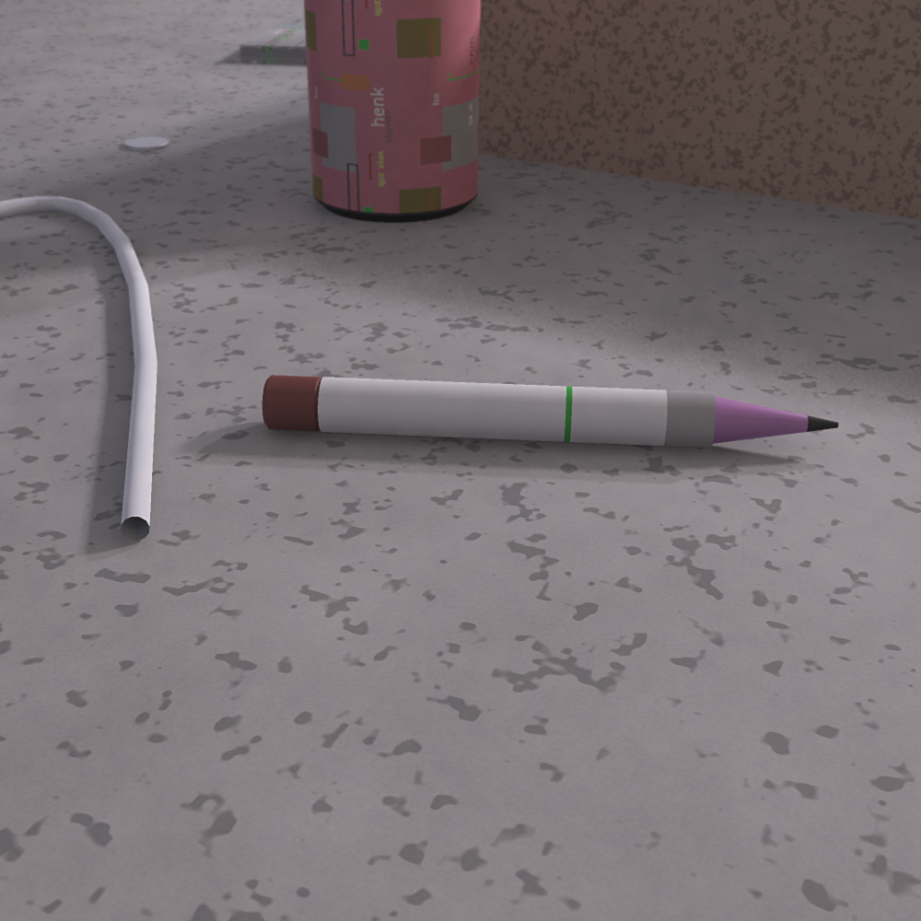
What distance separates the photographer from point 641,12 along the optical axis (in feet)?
1.70

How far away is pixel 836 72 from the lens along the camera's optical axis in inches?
19.15

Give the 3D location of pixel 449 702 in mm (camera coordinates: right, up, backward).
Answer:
(-2, -43, -221)

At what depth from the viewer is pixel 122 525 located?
271 millimetres

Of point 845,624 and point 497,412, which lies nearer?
point 845,624

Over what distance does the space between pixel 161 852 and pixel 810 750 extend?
0.349 ft

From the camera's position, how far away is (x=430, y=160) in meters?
0.47

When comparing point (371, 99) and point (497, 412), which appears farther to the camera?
point (371, 99)

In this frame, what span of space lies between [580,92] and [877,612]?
0.35 metres

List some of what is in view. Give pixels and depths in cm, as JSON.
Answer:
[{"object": "coin", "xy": [146, 144], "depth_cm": 58.6}]

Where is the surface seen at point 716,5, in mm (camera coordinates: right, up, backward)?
(102, 181, -500)

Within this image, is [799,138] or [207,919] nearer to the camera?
[207,919]

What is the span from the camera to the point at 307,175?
54.5cm

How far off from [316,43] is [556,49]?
12.6 centimetres

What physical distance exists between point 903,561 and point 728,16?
1.008 feet

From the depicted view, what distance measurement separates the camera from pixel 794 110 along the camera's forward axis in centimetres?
50.0

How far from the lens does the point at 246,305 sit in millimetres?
400

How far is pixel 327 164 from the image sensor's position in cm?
47.9
